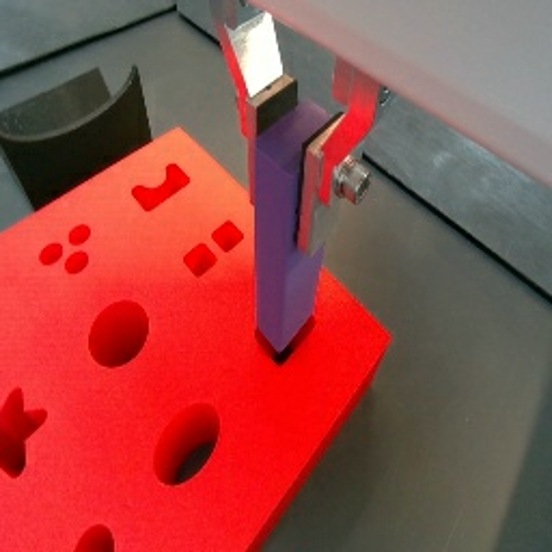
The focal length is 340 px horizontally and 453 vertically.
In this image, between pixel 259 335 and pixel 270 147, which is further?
pixel 259 335

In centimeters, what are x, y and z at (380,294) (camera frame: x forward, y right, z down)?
(28.6, 9.4, 1.0)

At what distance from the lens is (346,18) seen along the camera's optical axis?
7.4 cm

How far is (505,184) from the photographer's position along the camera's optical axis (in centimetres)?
30.0

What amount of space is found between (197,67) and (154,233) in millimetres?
285

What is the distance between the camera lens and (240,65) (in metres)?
0.12

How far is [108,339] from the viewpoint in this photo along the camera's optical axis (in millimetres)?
219

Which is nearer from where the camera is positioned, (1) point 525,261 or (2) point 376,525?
(2) point 376,525

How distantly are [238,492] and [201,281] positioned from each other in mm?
102

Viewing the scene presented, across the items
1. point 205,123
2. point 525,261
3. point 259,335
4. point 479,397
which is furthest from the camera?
point 205,123

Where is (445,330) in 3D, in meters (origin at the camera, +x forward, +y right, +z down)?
(0.271, 0.142, 0.032)

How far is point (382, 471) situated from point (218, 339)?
12.5cm

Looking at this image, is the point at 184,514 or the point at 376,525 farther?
the point at 376,525

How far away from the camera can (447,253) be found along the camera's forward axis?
0.31m

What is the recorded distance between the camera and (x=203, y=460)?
0.701ft

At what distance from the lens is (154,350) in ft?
0.65

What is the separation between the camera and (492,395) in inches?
9.70

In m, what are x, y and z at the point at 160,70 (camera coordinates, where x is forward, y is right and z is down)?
(0.449, -0.146, -0.209)

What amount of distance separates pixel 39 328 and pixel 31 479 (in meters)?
0.07

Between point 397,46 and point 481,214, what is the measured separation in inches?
11.71

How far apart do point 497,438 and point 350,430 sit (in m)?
0.10

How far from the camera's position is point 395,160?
353 mm

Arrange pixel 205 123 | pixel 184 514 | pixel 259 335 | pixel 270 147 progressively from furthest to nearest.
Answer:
pixel 205 123 > pixel 259 335 > pixel 184 514 > pixel 270 147
